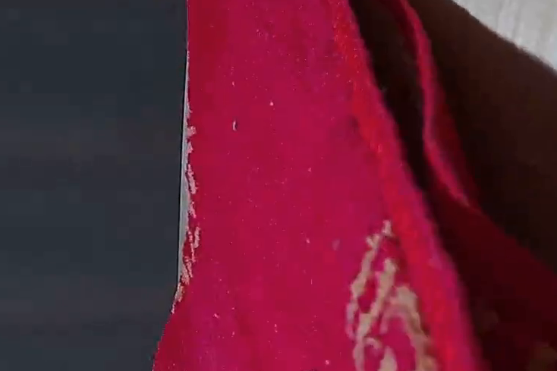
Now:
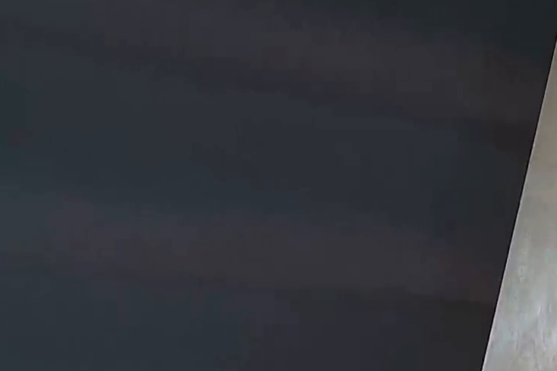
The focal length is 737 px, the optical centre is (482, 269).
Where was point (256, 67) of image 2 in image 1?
out of view
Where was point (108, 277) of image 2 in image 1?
out of view
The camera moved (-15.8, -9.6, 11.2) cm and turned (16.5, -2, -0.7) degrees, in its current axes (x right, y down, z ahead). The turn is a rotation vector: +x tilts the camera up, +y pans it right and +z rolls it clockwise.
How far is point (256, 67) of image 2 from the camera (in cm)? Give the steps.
In image 1: out of view, so can't triangulate
Estimated depth ≈ 75.0 cm
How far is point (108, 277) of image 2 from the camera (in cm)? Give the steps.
In image 1: out of view, so can't triangulate
Estimated depth ≈ 75.1 cm
